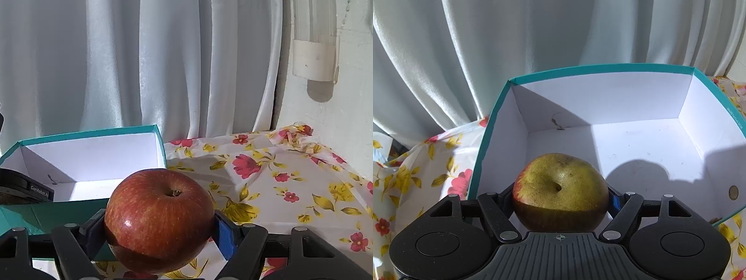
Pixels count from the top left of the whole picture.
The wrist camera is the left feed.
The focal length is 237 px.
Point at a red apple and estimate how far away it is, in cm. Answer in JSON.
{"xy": [159, 217], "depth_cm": 10.4}
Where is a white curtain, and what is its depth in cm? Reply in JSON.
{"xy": [108, 39], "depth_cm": 43.0}
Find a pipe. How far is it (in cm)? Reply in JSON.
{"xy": [314, 64], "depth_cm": 36.8}
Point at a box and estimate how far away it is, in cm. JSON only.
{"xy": [92, 147], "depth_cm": 43.2}
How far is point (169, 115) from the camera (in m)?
0.543
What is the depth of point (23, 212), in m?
0.239
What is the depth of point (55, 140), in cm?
42.3
